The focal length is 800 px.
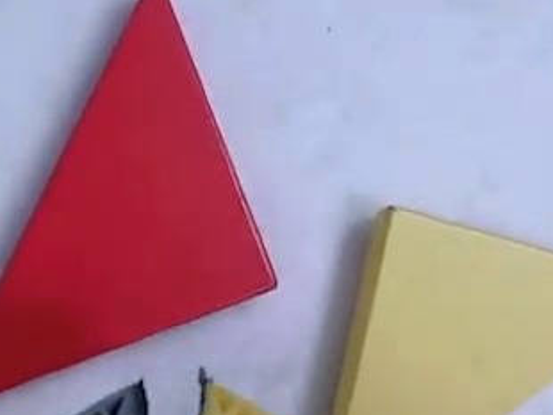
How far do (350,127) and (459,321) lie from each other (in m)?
0.05

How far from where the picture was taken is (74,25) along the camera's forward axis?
0.531 feet

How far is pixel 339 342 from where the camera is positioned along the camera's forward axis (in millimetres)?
164

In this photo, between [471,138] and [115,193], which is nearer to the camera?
[115,193]

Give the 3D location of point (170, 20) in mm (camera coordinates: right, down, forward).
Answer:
(-21, -36, 159)

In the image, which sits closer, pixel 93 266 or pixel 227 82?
pixel 93 266

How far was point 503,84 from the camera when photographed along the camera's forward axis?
0.604 feet

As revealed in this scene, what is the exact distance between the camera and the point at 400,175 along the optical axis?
17.4 cm

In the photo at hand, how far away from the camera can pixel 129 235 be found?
0.15 meters

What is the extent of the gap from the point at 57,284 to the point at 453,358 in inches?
3.07

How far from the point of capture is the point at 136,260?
149mm

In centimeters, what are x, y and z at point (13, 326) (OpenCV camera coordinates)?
(-4.7, 2.1, 14.1)

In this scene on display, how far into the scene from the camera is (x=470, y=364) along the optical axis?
161 millimetres

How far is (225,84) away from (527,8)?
0.07 metres

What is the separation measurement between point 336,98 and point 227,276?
0.05 metres

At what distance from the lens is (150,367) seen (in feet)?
0.50

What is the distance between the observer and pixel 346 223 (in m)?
0.17

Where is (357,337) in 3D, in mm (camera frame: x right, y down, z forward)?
(16, 25, 158)

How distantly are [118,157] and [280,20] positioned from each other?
48 mm

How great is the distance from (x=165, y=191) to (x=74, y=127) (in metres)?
0.02
